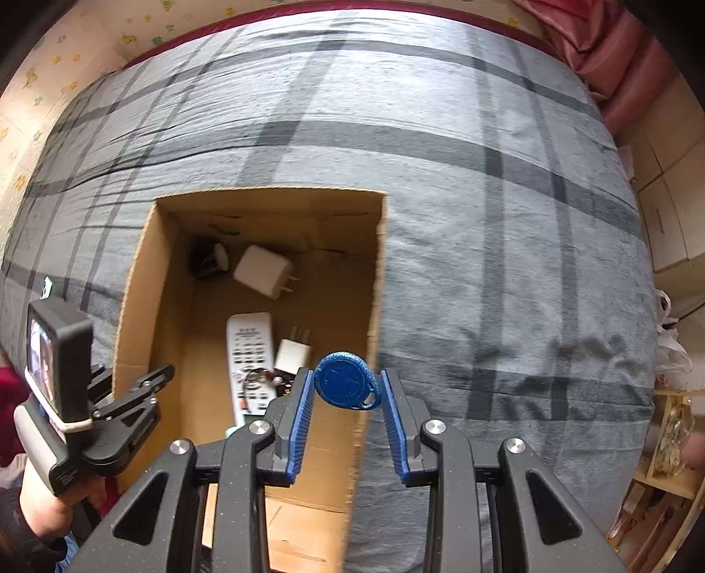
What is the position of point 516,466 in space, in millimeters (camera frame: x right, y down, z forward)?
(45, 43, 53)

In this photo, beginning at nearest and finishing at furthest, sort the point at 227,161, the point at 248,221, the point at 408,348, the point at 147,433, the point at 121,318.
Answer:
the point at 147,433 < the point at 121,318 < the point at 248,221 < the point at 408,348 < the point at 227,161

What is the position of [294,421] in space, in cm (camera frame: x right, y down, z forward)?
(-1.7, 3.6, 7.9)

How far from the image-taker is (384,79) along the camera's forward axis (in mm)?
337

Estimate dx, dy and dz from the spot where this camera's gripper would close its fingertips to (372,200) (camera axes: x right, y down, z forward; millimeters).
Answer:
(17, -111, 53)

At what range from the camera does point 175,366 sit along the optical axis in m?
0.259

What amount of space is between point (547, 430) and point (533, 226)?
0.249 m

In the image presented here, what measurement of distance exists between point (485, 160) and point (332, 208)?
0.253 metres

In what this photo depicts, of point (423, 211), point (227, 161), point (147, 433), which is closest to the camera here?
point (147, 433)

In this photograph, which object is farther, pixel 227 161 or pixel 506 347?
pixel 227 161

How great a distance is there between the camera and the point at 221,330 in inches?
10.99

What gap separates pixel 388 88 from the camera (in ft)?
1.088

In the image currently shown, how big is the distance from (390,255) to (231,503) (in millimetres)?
267

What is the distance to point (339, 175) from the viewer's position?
305 millimetres

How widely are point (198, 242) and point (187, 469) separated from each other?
28.0 cm

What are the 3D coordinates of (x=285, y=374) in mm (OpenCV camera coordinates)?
(-58, 65, 244)

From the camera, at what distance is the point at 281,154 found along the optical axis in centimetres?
31.9

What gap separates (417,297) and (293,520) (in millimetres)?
263

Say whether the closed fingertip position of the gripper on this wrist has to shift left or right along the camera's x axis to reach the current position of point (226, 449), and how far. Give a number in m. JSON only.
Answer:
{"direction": "left", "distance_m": 0.035}

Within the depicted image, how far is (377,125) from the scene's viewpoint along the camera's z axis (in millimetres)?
317

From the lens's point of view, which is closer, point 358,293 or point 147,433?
point 147,433

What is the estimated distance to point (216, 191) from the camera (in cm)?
18.8

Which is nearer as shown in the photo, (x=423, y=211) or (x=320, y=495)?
(x=320, y=495)

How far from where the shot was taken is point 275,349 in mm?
270

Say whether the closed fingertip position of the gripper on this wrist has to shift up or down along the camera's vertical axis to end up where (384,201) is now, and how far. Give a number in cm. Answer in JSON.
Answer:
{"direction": "up", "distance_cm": 10.9}

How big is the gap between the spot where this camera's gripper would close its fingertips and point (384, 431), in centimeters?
15.3

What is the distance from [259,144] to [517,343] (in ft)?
1.381
